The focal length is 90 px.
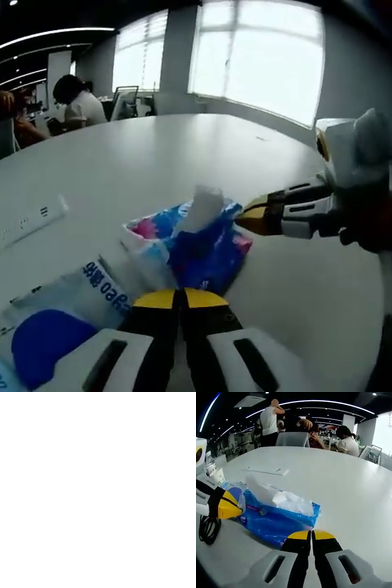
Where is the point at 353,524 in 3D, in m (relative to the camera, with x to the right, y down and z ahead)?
(0.138, 0.082, 0.156)

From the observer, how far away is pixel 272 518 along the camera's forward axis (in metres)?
0.135

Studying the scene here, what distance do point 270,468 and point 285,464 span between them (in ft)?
0.267

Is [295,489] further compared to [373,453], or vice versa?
[373,453]

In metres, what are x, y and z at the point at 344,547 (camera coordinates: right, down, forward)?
(0.094, 0.114, 0.119)

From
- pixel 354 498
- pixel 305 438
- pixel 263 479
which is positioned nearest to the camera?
pixel 354 498

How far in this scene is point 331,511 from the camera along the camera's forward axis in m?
0.196

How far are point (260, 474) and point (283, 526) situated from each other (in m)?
0.298

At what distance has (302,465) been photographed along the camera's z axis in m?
0.425

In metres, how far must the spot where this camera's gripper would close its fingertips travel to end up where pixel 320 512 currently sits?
0.079

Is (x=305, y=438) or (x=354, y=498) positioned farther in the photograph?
(x=305, y=438)

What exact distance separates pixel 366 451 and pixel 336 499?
120.3 cm

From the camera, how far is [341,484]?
28.6 centimetres

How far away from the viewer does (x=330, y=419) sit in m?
3.470

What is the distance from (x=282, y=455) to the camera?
0.597 meters

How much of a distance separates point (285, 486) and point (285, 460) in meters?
0.260

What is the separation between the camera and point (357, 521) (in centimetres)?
16.1

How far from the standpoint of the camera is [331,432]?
3.646 metres

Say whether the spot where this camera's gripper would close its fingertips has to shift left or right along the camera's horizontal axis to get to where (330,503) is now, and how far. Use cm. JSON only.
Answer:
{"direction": "right", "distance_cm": 6.5}

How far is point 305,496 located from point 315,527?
0.101m

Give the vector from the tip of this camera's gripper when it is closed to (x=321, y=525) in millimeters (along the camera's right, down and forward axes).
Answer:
(23, 19, 45)

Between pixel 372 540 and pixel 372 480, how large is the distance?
36.2 centimetres

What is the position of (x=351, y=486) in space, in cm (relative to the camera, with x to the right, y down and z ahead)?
(21.5, -1.4, 27.4)

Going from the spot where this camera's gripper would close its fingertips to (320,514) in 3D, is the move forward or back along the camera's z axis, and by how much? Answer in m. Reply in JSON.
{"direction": "forward", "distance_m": 0.068}

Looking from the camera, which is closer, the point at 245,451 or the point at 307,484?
the point at 307,484

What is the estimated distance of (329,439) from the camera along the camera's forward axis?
7.447 ft

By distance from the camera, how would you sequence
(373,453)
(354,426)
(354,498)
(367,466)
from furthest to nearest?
1. (354,426)
2. (373,453)
3. (367,466)
4. (354,498)
